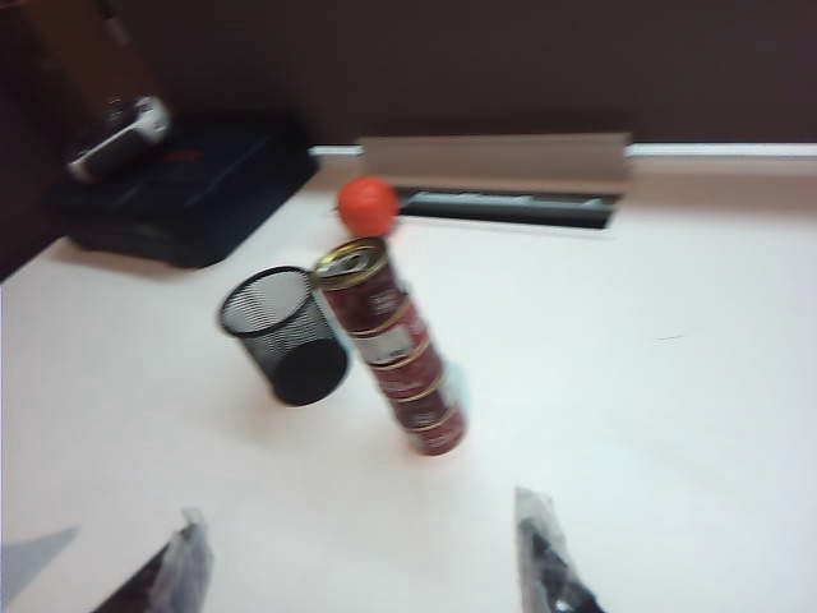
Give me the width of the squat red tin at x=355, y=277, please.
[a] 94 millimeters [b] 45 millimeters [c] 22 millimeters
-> b
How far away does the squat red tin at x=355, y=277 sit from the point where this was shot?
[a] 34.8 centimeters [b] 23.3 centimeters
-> a
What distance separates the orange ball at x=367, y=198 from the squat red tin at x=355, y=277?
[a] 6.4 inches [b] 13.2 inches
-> b
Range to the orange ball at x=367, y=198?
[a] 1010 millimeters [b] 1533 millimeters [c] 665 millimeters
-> c
